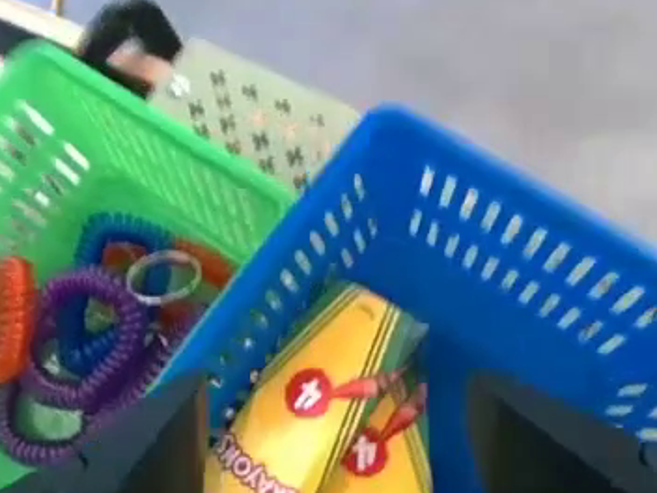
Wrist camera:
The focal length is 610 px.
> Between saying the purple coil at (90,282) is on the photo's right and saying it is on the photo's left, which is the mistake, the first or the second?
the first
> Which side of the purple coil do I nudge, left or right, so it ends up closer to the middle of the image?
left
> To set a cup down as far from the blue basket at (555,305) as possible, which side of the image should it go on, left or right?
left
